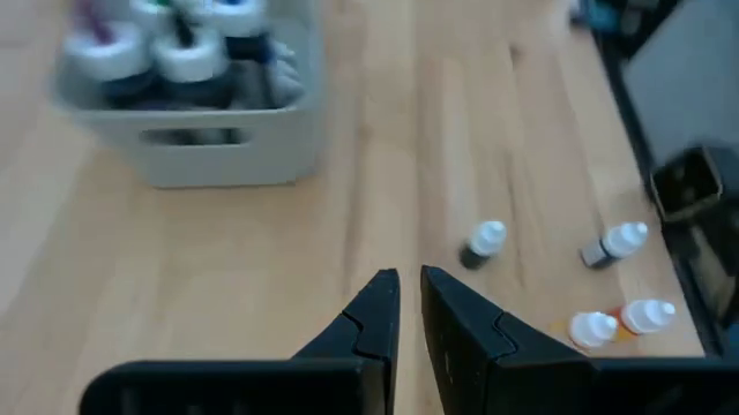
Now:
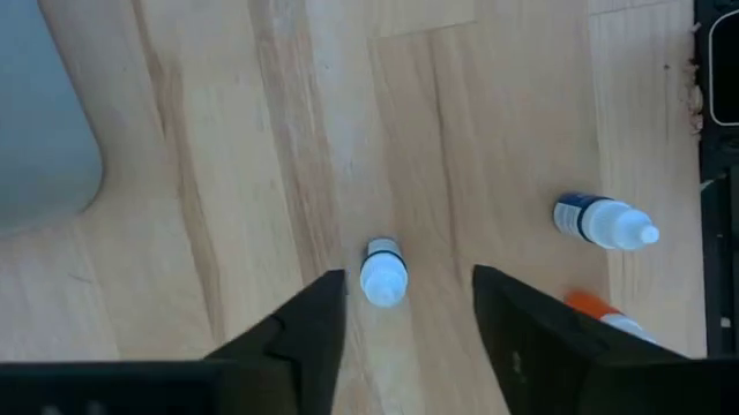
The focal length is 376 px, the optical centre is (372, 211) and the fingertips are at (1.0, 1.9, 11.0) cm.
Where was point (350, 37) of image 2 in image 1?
[463, 142]
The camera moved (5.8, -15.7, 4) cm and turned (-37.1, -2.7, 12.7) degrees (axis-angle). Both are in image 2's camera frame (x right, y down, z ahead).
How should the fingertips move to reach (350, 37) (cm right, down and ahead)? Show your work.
Same point in image 1: (463, 142)
Lens distortion: small
Without the rotation = (463, 142) rotated by (37.1, 2.7, -12.7) degrees = (469, -239)
Disparity in y = -239 - 37 = -276 px
Pixels from centre = -239 - 211 = -450 px
Depth = (focal length * move down - pixels from centre * move ahead) / disparity = (376 * (-15.7) - (-450) * 4) / (-276) = (-5903.2 - (-1800)) / (-276) = -4103.2 / (-276) = 14.9 cm
Right of the camera = (x - centre x) * depth / focal length = (350 - 372) * 14.9 / 376 = -0.9 cm
Down from the camera = (y - centre y) * depth / focal length = (37 - 211) * 14.9 / 376 = -6.9 cm
From the fingertips = (right, down, depth) - fingertips = (-0.9, -6.9, 14.9) - (1.0, 1.9, 11.0) = (-1.9, -8.8, 3.9) cm
Between the fingers? no
